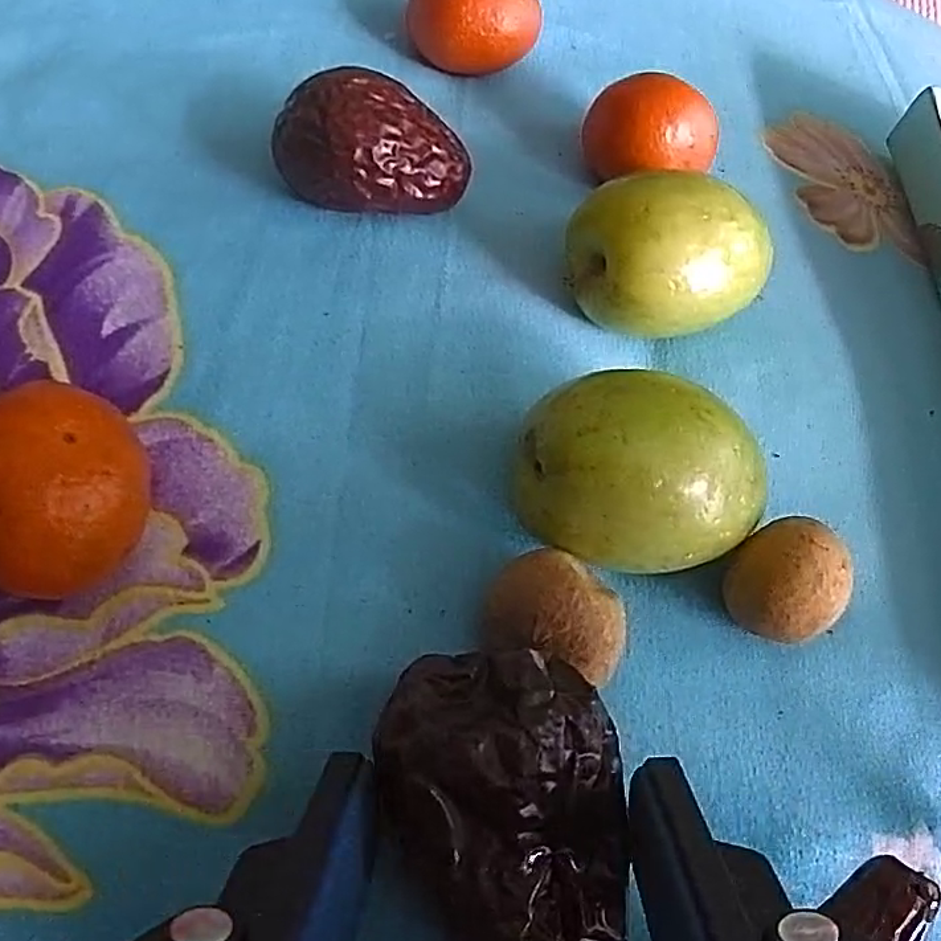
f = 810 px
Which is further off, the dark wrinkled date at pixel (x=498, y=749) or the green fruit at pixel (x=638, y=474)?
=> The green fruit is further.
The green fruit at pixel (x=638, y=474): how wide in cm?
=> I'd say 4.6 cm.
